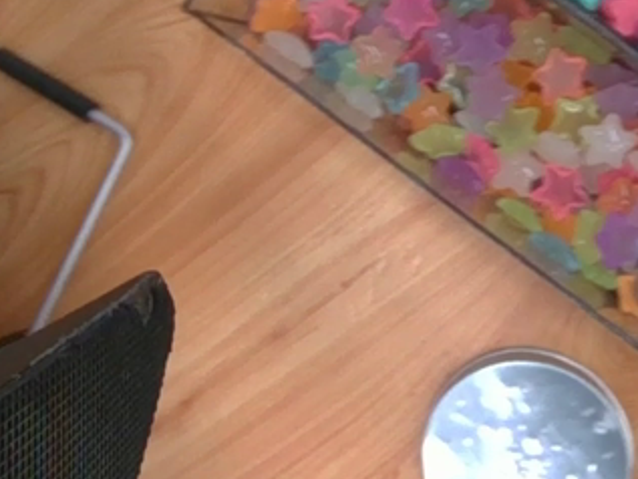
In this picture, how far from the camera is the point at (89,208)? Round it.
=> about 0.40 meters
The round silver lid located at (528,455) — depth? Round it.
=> about 0.35 meters
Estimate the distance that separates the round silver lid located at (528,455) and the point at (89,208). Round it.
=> about 0.22 meters
